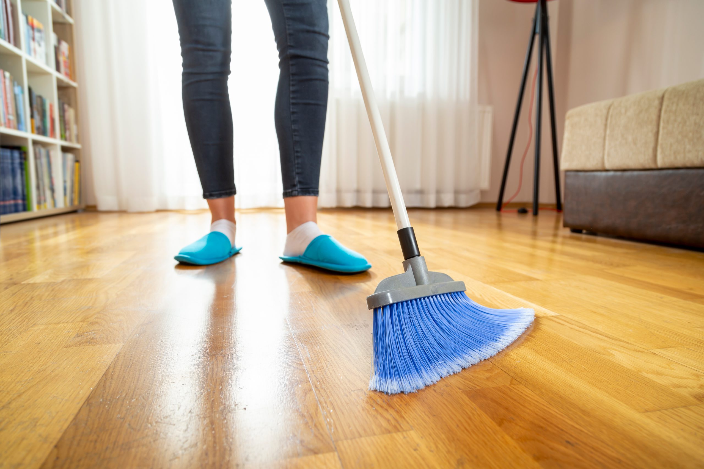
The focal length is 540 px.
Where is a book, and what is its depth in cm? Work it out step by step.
Location: (19, 180)
Edge pixels: (18, 148), (20, 211)
Span in pixels = sqrt((20 - 18)^2 + (211 - 148)^2) = 63 px
Actual span: about 28.4 cm
Distance from the camera = focal length * actual span / span in pixels = 540 * 28.4 / 63 = 243.4 cm
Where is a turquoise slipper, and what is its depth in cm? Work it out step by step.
Location: (330, 257)
Edge pixels: (281, 256), (371, 264)
Span in pixels = sqrt((371 - 281)^2 + (264 - 256)^2) = 90 px
Actual span: about 22.7 cm
Distance from the camera = focal length * actual span / span in pixels = 540 * 22.7 / 90 = 136.2 cm
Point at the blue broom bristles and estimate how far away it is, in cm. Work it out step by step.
Location: (438, 340)
Edge pixels: (373, 358), (532, 311)
Span in pixels = sqrt((532 - 373)^2 + (358 - 311)^2) = 166 px
Actual span: about 28.4 cm
Distance from the camera = focal length * actual span / span in pixels = 540 * 28.4 / 166 = 92.4 cm
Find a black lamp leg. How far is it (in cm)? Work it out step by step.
Location: (517, 107)
Edge pixels: (498, 211), (538, 1)
Span in pixels = sqrt((538 - 498)^2 + (211 - 1)^2) = 214 px
Actual span: about 117.4 cm
Distance from the camera = focal length * actual span / span in pixels = 540 * 117.4 / 214 = 296.2 cm
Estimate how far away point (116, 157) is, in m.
2.969
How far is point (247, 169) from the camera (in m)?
3.039
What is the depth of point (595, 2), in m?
3.150
